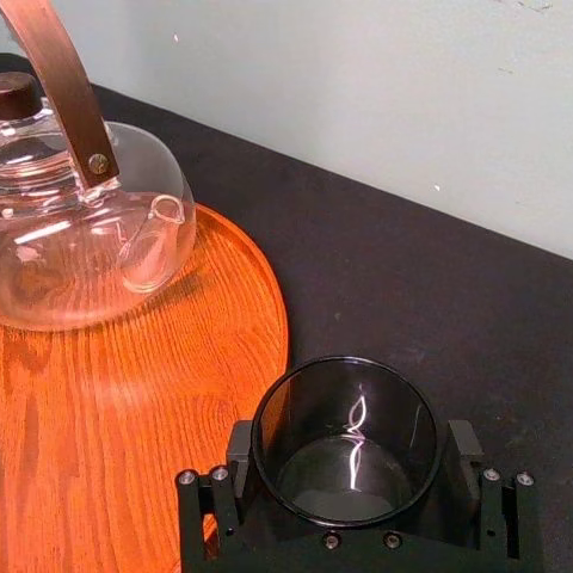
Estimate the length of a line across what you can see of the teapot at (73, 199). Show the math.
Actual size ~ 13.9 cm
Opposite edges: (73, 47), (73, 327)
Apparent size = 327 - 47 = 280 px
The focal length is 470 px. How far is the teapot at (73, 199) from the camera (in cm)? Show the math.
Depth = focal length * actual size / apparent size = 470 * 13.9 / 280 = 23.3 cm
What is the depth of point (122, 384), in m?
0.245
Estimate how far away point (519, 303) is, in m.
0.287
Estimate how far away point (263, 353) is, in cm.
25.8
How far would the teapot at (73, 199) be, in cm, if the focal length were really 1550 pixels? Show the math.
Depth = focal length * actual size / apparent size = 1550 * 13.9 / 280 = 76.9 cm
